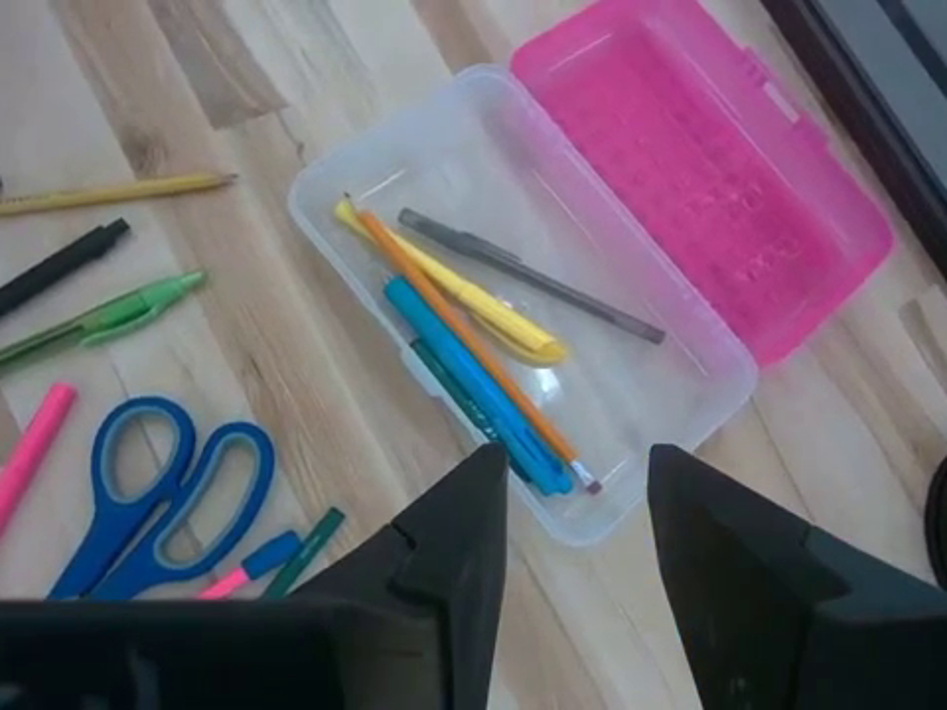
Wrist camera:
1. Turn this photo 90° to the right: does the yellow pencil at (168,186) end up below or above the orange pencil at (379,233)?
above
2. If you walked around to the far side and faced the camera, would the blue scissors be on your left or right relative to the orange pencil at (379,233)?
right
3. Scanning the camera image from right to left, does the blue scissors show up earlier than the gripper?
no
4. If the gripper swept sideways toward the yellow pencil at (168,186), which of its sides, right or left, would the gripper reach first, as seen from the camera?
right
